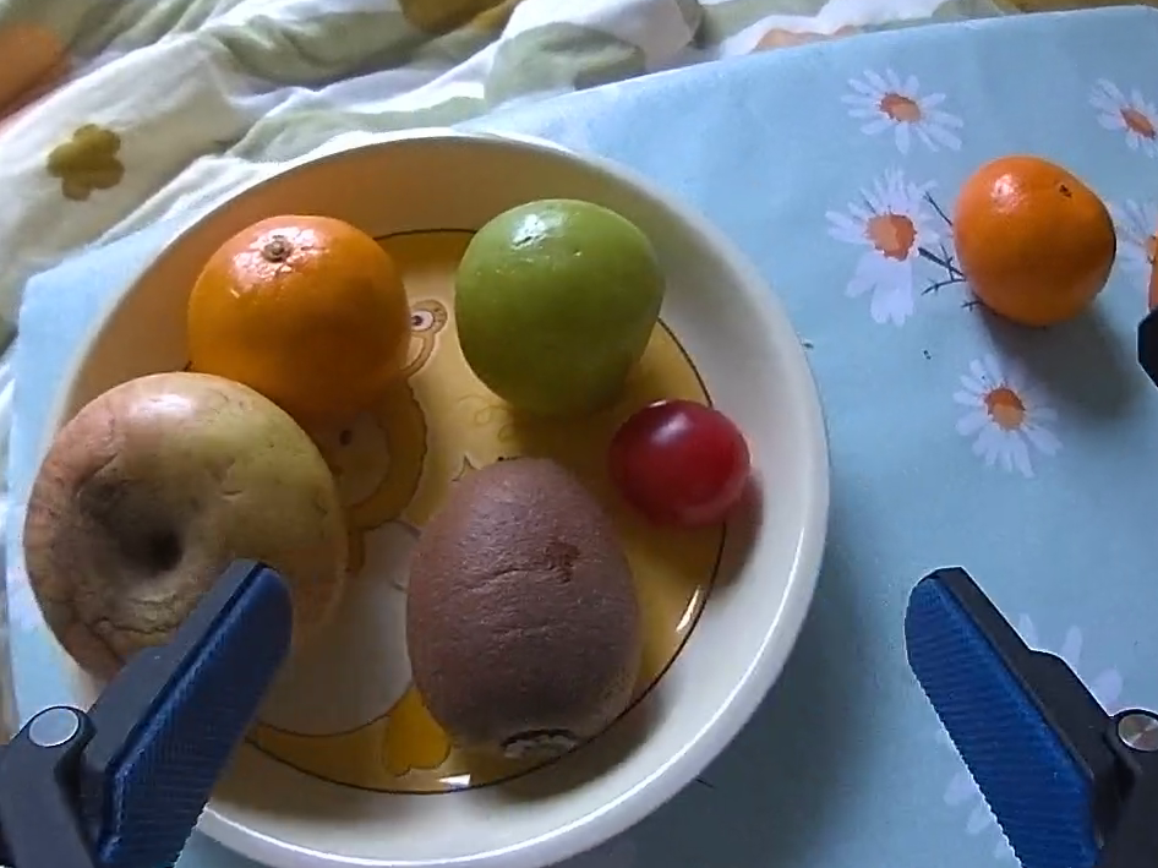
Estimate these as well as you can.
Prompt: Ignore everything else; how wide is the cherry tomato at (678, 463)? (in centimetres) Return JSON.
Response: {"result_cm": 3.2}

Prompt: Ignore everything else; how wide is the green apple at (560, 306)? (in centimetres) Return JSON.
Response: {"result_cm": 4.8}

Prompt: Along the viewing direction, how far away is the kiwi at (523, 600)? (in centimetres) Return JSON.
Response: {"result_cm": 13.8}

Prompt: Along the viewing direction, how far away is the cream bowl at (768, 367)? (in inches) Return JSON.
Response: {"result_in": 7.2}

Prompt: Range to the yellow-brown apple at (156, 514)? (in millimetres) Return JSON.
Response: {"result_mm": 123}

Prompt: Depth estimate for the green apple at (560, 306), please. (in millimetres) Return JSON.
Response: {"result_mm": 167}

